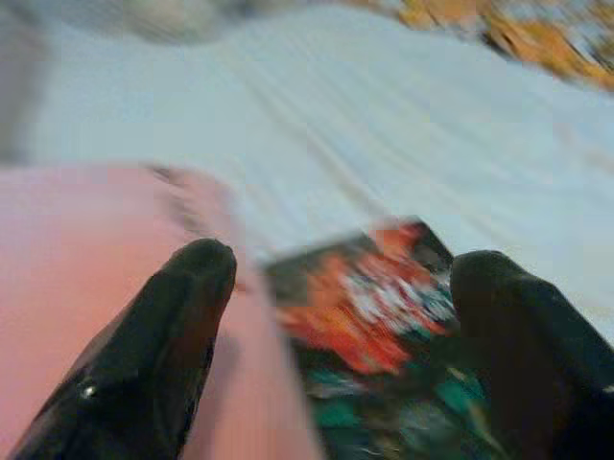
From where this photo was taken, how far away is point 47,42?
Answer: 775 millimeters
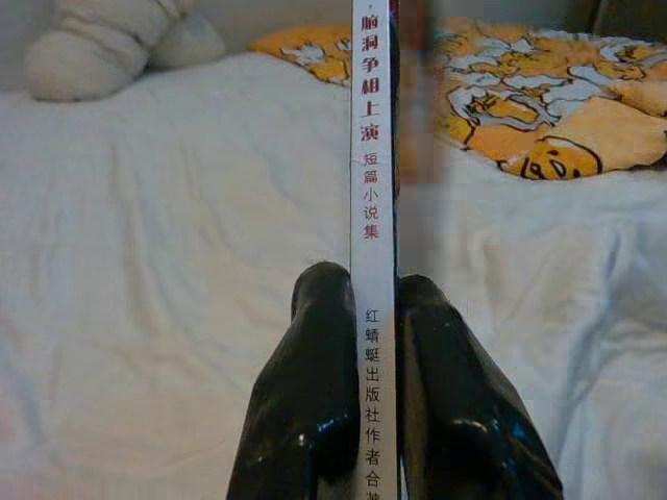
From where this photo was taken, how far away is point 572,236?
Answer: 341 millimeters
